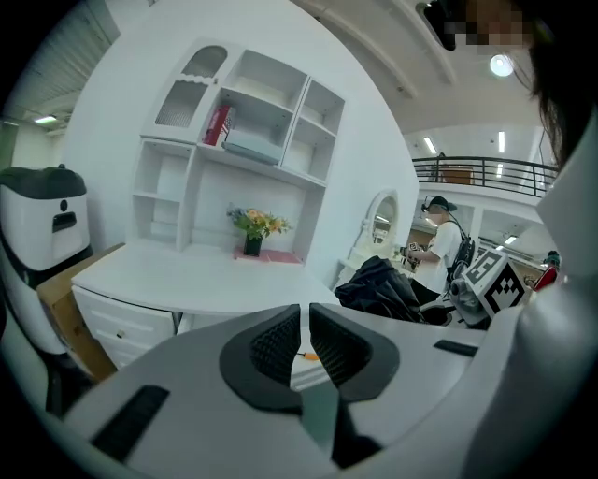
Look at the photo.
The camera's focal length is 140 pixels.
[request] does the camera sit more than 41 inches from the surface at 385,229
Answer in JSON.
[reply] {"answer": true}
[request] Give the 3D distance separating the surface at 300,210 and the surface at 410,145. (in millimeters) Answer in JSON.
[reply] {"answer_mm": 5426}
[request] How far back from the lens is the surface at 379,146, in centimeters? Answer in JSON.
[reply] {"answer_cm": 122.5}
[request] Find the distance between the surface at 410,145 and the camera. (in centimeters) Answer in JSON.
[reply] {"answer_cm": 359.3}
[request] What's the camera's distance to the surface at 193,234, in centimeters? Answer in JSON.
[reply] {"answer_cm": 73.1}
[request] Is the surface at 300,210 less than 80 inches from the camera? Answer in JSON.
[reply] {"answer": true}
